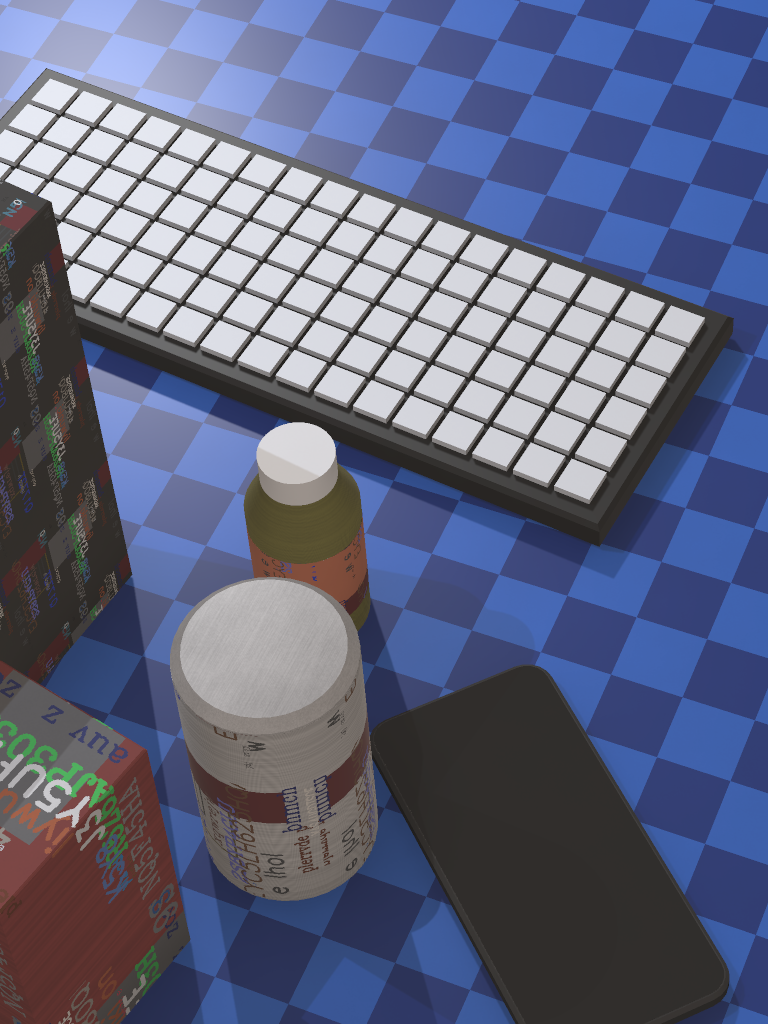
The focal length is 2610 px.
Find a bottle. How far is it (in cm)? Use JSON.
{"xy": [308, 517], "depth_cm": 98.7}
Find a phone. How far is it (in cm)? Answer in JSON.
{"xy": [546, 858], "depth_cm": 97.3}
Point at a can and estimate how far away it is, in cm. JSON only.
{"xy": [277, 736], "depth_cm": 88.4}
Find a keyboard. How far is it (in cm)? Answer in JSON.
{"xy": [359, 308], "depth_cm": 113.4}
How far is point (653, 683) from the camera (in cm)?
102.8
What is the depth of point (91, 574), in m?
1.041
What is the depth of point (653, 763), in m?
1.005
